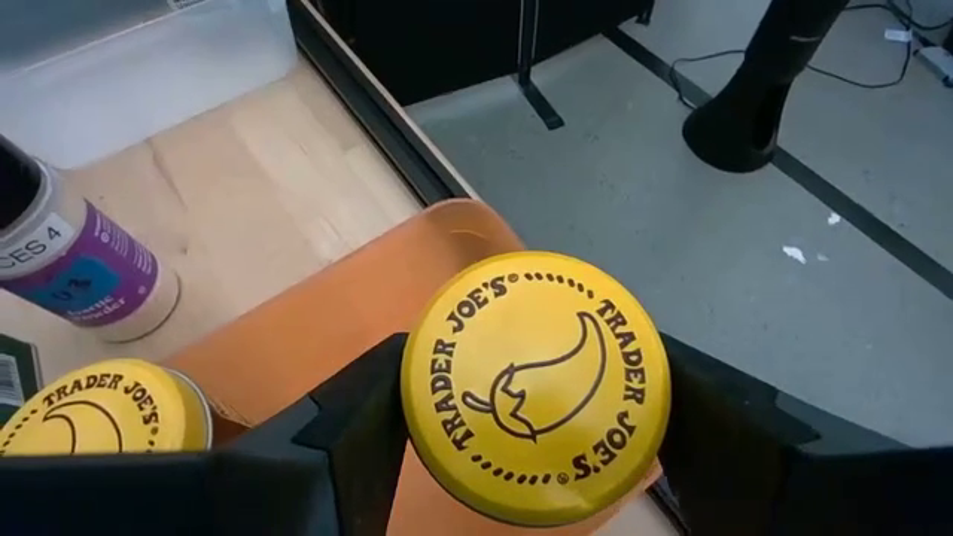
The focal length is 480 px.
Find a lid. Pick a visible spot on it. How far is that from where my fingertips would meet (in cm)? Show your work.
Where the fingertips would meet: pixel (525, 352), depth ≈ 10.9 cm
Lid: pixel (533, 372), depth ≈ 8.0 cm
Ahead = object depth - fingertip depth = 8.0 - 10.9 = -2.9 cm
Right of the fingertips ≈ -0.1 cm
Down from the fingertips ≈ -0.1 cm
Straight-line distance = √(ahead² + right² + down²) = √((-2.9)² + (-0.1)² + (-0.1)²) = 2.9 cm
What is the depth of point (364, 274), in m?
0.196
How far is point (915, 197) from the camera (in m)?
1.291
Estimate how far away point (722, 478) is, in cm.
7.1
